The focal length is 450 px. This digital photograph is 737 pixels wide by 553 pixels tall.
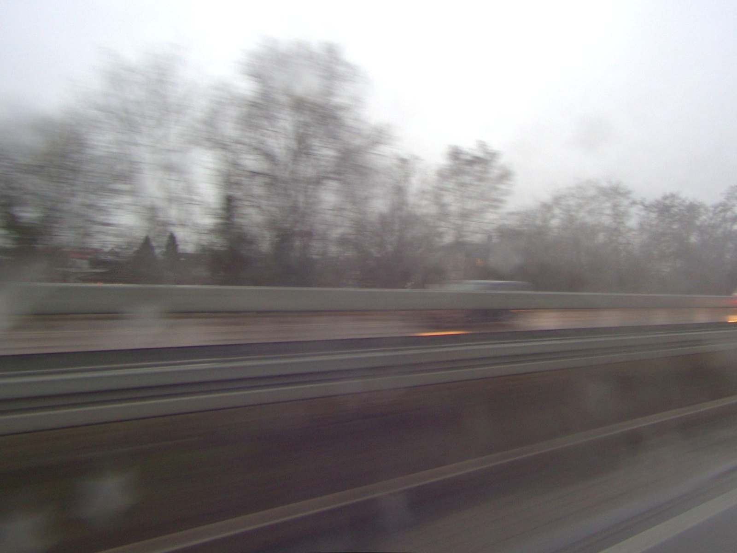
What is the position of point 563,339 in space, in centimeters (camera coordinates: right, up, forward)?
(218, -68, 510)

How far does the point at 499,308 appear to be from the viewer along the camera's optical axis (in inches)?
198

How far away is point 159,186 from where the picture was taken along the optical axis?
20.7 meters

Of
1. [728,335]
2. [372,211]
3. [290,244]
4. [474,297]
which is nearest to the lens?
[474,297]

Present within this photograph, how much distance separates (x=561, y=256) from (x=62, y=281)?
3022 centimetres

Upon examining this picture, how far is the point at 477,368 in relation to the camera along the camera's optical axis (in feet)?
14.4

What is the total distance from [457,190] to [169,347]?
81.3 ft

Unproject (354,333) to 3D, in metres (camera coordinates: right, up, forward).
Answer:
(-0.13, -0.55, 4.52)

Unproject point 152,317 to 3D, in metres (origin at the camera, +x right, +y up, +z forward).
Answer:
(-1.47, -0.27, 3.07)

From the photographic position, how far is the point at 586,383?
6120 millimetres

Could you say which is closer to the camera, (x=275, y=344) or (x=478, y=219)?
(x=275, y=344)

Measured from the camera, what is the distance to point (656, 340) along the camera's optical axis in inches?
244

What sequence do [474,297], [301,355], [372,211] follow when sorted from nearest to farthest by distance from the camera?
[301,355]
[474,297]
[372,211]

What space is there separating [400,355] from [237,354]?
4.58 feet

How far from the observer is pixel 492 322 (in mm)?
5200

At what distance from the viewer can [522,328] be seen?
5.93 m

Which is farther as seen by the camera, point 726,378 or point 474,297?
point 726,378

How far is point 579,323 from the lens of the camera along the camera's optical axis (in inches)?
231

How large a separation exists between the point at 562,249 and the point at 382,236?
564 inches

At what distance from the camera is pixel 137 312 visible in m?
3.04

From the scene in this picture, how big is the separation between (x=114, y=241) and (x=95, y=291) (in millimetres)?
6417

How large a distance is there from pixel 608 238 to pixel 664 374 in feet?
102

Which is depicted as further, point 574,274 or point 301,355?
point 574,274
